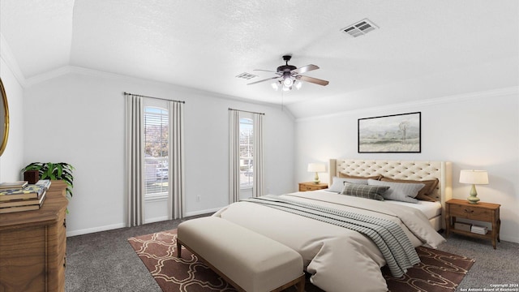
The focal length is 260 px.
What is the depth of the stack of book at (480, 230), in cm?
381.2
